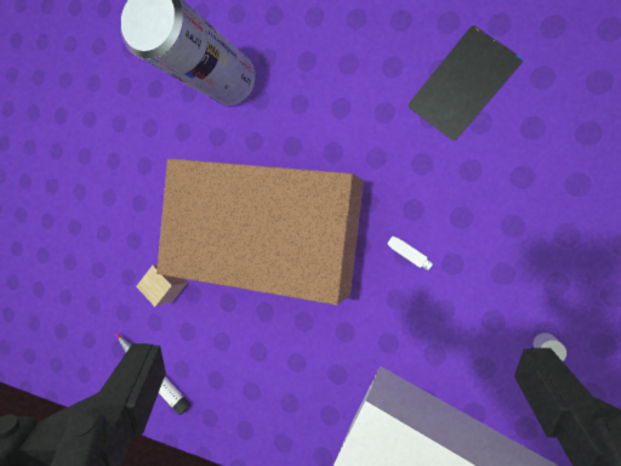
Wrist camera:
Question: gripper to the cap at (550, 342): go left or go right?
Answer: Confirmed: right.

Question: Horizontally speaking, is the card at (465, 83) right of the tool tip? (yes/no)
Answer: yes

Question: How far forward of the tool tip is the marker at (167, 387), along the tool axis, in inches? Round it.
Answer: Looks like 9 in.

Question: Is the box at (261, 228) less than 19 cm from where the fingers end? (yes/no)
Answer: no

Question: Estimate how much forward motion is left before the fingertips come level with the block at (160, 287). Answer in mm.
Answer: Approximately 266 mm.

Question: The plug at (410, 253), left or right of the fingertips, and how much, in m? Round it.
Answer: It comes to 0.08 m right.

